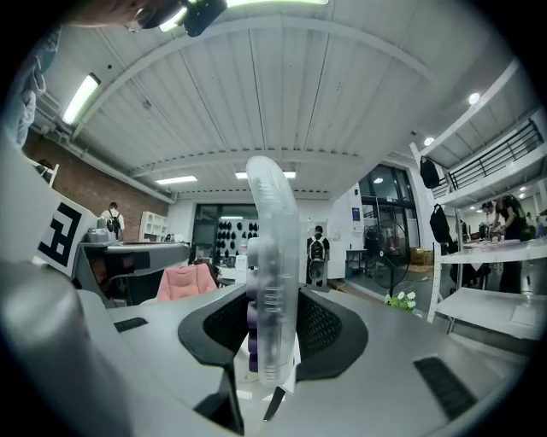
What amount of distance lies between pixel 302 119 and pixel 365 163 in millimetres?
1548

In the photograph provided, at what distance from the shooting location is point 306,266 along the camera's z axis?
10.760 feet

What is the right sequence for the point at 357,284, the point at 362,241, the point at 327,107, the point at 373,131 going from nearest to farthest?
the point at 327,107 < the point at 373,131 < the point at 357,284 < the point at 362,241

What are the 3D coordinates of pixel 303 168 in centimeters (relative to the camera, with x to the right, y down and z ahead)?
(66.9, -119.6, 284.2)

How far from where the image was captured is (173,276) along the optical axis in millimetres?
1148

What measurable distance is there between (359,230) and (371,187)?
2.220m

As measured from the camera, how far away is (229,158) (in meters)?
2.237

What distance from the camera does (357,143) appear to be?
1889 mm

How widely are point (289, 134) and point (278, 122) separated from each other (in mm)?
295

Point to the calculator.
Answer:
[272, 281]

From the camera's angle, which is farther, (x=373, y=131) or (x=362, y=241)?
(x=362, y=241)

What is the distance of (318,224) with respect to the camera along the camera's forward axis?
3494mm

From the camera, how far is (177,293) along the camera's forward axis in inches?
42.63

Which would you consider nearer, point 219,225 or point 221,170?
point 221,170

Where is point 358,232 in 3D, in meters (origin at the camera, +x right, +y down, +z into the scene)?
(2.728, 0.414, 3.781)

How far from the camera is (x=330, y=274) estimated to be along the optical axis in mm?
3154

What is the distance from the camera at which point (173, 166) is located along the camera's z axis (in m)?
2.265

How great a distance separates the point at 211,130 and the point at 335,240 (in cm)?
399.3
